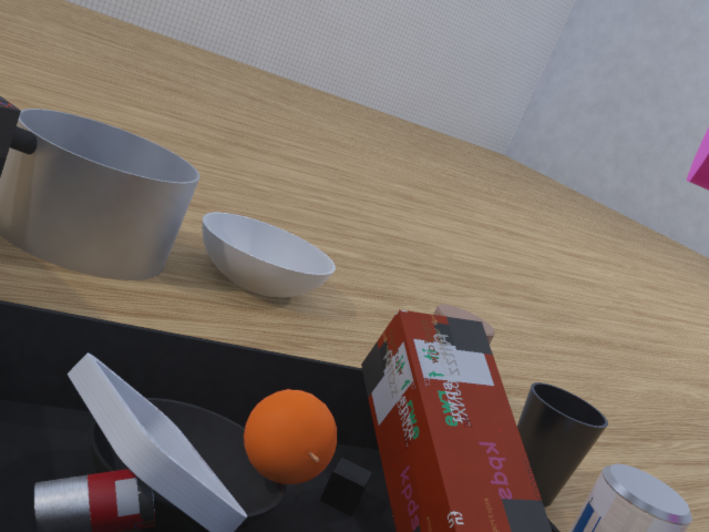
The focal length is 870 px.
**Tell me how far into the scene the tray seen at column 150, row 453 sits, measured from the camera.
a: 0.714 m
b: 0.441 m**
b

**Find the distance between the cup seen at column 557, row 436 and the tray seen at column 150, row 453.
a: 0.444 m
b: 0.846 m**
a

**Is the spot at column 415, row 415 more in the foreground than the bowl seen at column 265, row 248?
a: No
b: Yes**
b

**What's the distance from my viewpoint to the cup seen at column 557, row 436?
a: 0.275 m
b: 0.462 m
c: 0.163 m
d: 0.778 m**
d

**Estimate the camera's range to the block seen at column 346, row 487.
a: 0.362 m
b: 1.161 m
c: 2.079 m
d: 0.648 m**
d

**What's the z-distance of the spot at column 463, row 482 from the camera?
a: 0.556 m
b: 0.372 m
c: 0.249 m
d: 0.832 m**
a

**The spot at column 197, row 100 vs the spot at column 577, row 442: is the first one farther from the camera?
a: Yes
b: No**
a

